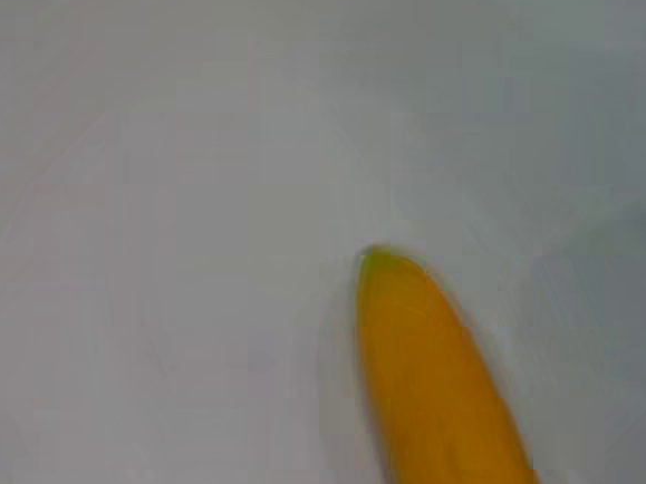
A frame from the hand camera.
**Question:** Between the point at [302, 309] and the point at [533, 22], which is nearer the lens?
(a) the point at [533, 22] (b) the point at [302, 309]
**Answer:** (b) the point at [302, 309]

**Question:** Say the depth of the point at [569, 116].
(a) 29.4 cm (b) 7.0 cm (c) 14.4 cm
**Answer:** (a) 29.4 cm

**Question:** From the camera's point of view, which is nearer: the point at [510, 99] or the point at [348, 350]?
(a) the point at [510, 99] (b) the point at [348, 350]
**Answer:** (b) the point at [348, 350]

**Question:** From this vantage point, how far off is the point at [225, 147]?
(a) 29.4 cm (b) 15.7 cm
**Answer:** (a) 29.4 cm

**Question:** Are the camera and the point at [122, 241] separated by more than 19 cm?
(a) Yes (b) No
**Answer:** (a) Yes

